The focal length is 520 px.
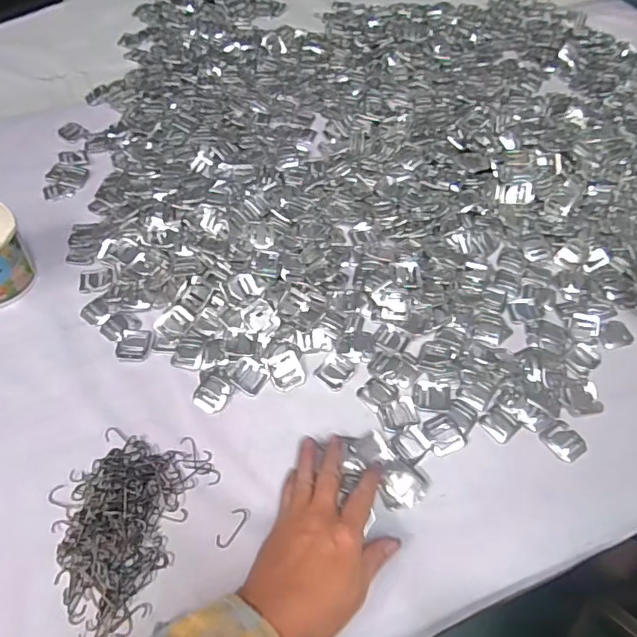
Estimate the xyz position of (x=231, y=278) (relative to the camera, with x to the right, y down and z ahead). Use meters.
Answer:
(-0.088, -0.041, 0.529)

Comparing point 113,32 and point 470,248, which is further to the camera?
point 113,32

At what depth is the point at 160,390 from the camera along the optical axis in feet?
1.60

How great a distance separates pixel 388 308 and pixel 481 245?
0.496ft

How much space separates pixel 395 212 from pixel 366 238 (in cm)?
5.1

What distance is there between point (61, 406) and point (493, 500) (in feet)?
1.30

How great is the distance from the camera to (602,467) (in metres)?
0.46

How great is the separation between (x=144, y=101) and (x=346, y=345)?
1.565ft

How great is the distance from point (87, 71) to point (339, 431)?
0.70 m

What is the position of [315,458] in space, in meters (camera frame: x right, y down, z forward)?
(-0.003, 0.119, 0.439)

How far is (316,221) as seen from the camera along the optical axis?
60.9cm

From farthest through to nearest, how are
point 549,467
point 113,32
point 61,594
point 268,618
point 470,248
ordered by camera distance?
point 113,32, point 470,248, point 549,467, point 61,594, point 268,618

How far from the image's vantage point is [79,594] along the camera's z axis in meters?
0.39

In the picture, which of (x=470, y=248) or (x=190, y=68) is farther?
(x=190, y=68)

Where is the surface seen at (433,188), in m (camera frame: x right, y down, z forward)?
(0.140, -0.158, 0.629)

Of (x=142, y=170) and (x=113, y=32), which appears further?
(x=113, y=32)

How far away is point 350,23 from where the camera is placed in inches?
34.31

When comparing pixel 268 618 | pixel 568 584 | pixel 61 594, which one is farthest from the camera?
pixel 568 584

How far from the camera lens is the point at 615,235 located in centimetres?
59.9

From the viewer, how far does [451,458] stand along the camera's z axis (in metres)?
0.46

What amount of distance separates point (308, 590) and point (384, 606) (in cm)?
8.6

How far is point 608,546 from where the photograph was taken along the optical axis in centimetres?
41.6

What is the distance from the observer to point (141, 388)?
1.603 feet
